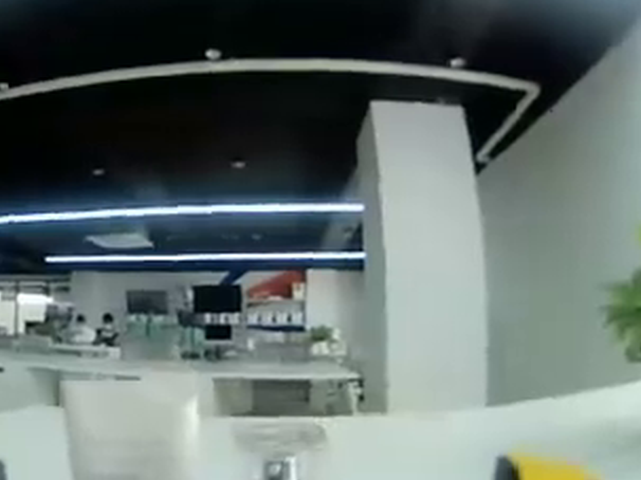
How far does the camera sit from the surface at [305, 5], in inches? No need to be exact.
89 in
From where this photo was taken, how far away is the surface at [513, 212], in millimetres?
3374 mm
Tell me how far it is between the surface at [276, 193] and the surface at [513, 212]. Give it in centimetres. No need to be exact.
229 cm
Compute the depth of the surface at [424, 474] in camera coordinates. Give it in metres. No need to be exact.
0.62 m
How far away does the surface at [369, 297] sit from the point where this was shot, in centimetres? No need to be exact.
324 cm
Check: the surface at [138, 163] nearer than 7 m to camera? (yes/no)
yes
